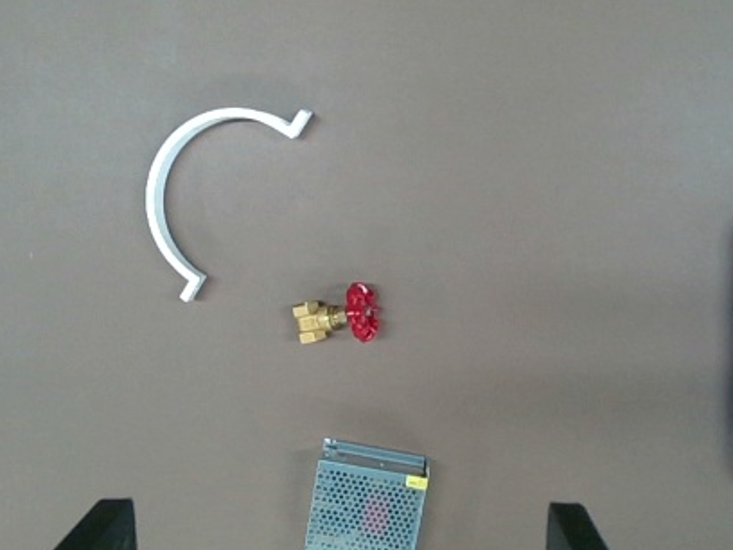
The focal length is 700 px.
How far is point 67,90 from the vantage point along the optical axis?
0.63 m

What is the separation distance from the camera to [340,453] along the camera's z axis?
2.085 feet

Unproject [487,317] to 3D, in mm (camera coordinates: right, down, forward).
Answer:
(110, 38, 631)

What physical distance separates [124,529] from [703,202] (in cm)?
59.3

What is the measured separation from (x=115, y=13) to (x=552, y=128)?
0.40 meters

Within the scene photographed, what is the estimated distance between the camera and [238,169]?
24.74 inches

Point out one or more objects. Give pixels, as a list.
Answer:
- metal mesh box (365, 514)

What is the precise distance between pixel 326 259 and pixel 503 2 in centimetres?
27.3

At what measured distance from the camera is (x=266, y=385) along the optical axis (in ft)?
2.13

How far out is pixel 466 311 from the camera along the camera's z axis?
63.2 centimetres

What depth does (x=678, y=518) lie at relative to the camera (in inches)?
25.35

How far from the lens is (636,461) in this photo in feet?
2.10

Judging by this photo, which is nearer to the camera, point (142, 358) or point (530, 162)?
point (530, 162)

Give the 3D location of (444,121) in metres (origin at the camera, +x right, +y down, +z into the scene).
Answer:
(0.069, -0.136, 0.614)

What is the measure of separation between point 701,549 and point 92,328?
0.61 m

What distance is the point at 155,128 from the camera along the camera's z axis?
0.63 m
